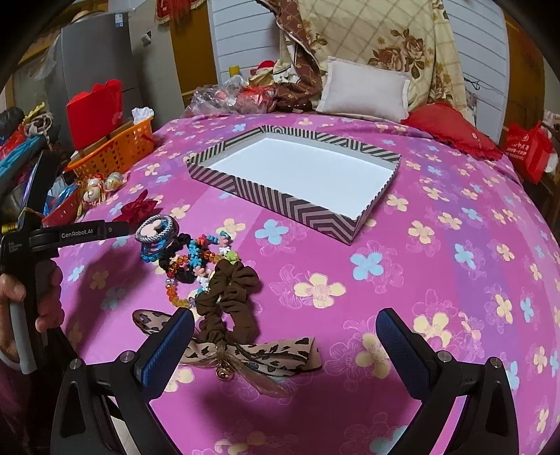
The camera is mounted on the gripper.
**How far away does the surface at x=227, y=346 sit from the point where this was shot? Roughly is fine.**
Roughly 15 cm.

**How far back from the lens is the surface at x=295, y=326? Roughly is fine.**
It's roughly 18 cm from the lens.

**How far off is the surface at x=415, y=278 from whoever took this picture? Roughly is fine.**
The camera is 19 cm from the surface at x=415, y=278.

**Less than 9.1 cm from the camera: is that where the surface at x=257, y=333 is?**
No

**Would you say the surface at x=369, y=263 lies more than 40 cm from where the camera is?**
No

